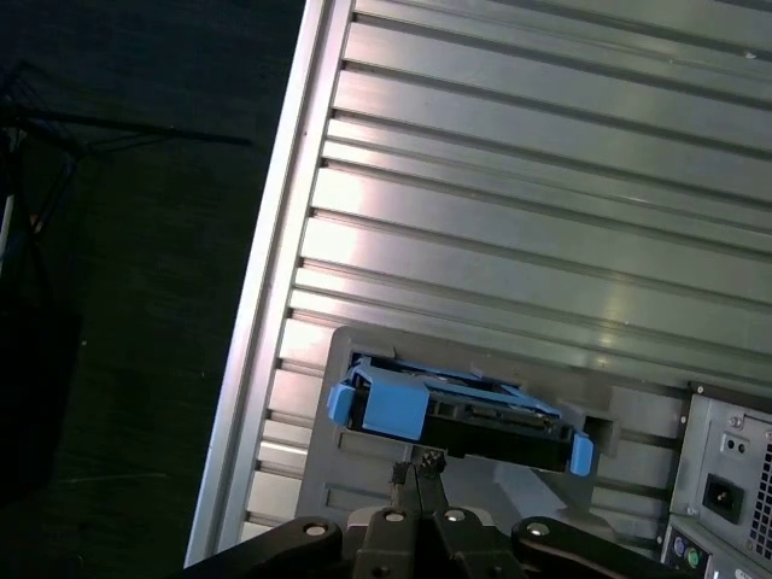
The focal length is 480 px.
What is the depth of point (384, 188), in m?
0.37
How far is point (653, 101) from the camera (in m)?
0.37
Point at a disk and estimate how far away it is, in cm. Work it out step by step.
Pixel: (466, 415)
Opposite edges: (330, 388), (591, 441)
Span in the image = sqrt((591 - 330)**2 + (441 - 388)**2) = 266 px
Actual span ~ 11.5 cm
Depth = focal length * actual span / span in the image = 480 * 11.5 / 266 = 20.8 cm
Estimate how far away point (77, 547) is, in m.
1.15
